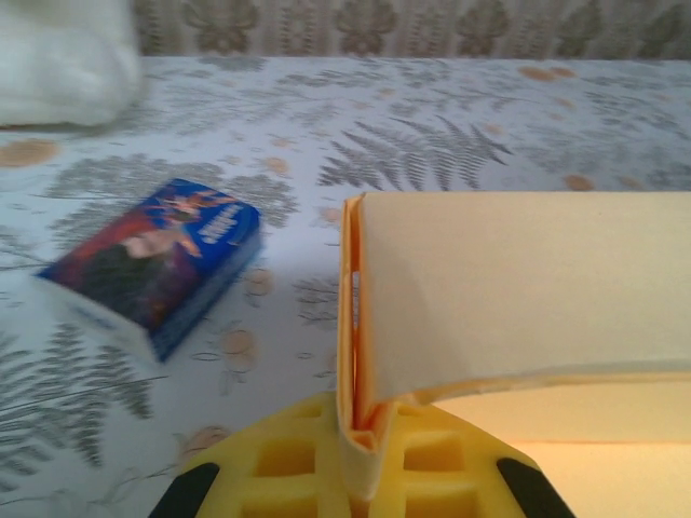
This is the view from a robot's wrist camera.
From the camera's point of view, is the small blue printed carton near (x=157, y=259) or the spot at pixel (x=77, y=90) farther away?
The spot at pixel (x=77, y=90).

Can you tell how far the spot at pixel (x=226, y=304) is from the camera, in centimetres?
18.4 cm.

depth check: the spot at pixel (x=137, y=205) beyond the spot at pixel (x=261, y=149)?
No.

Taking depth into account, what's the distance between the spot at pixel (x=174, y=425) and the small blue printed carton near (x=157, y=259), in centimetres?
6.0 cm.

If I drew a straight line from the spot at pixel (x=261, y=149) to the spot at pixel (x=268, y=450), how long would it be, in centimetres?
23.4 cm.

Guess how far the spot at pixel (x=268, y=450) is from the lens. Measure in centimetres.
6.9 cm.

